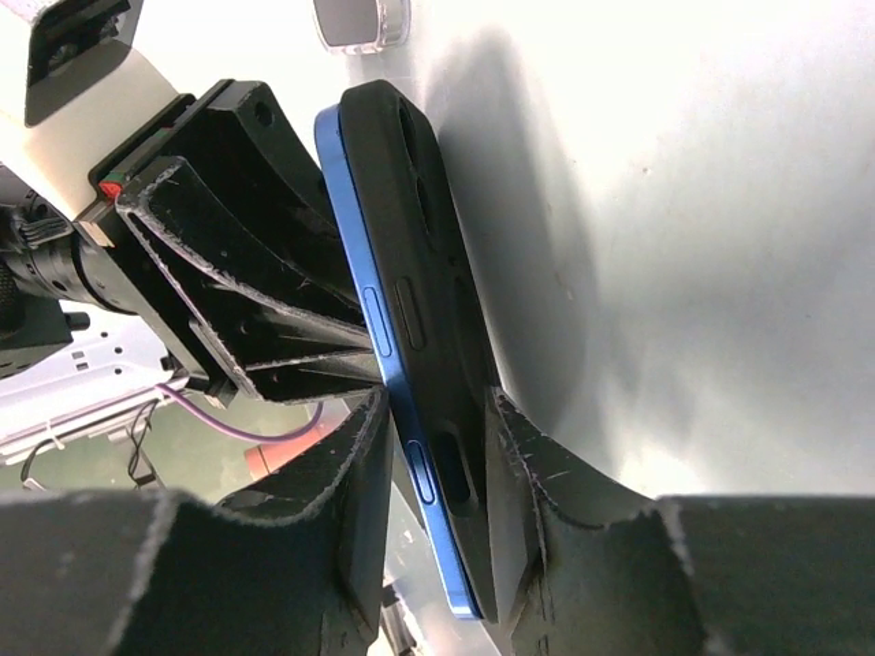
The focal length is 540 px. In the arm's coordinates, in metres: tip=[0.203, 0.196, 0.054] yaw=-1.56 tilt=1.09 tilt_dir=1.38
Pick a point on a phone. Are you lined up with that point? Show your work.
Phone: at (386, 321)
Spot straight below the gripper: (439, 392)
Error right in the picture ≈ -0.013 m
Error up in the picture ≈ 0.020 m
Picture right, in the arm's axes = (cos(yaw), sin(yaw)) = (cos(-1.56), sin(-1.56)) = (0.011, -1.000)
Picture up, in the arm's axes = (-sin(yaw), cos(yaw)) = (1.000, 0.011)
Move = error right × picture right + error up × picture up = -0.013 × (0.011, -1.000) + 0.020 × (1.000, 0.011) = (0.020, 0.013) m
New position = tip + move = (0.203, 0.196) + (0.020, 0.013) = (0.223, 0.209) m
Distance to move = √(0.020² + 0.013²) = 0.024 m
Lined up (within 0.02 m)? 0.024 ≥ 0.02, so no
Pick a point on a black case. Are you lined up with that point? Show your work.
Black case: at (438, 246)
Spot straight below the gripper: (439, 392)
Error right in the picture ≈ -0.025 m
Error up in the picture ≈ 0.030 m
Picture right, in the arm's axes = (cos(yaw), sin(yaw)) = (cos(-1.56), sin(-1.56)) = (0.011, -1.000)
Picture up, in the arm's axes = (-sin(yaw), cos(yaw)) = (1.000, 0.011)
Move = error right × picture right + error up × picture up = -0.025 × (0.011, -1.000) + 0.030 × (1.000, 0.011) = (0.030, 0.025) m
New position = tip + move = (0.203, 0.196) + (0.030, 0.025) = (0.233, 0.221) m
Distance to move = √(0.030² + 0.025²) = 0.039 m
Lined up (within 0.02 m)? 0.039 ≥ 0.02, so no
